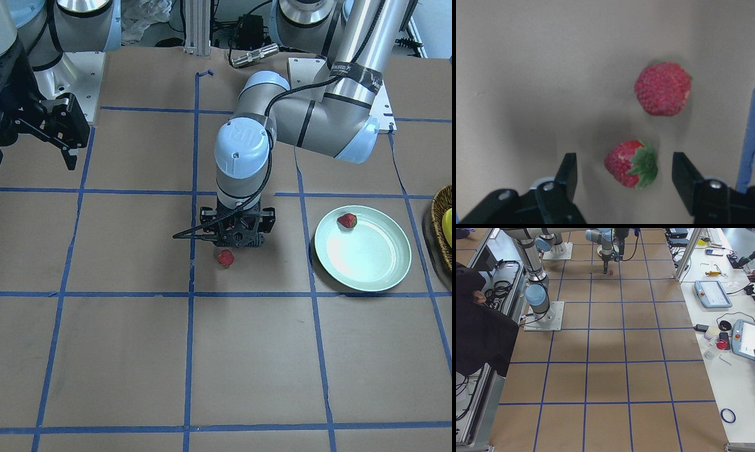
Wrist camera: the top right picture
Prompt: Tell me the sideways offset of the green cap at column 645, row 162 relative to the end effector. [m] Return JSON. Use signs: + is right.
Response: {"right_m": 0.011}

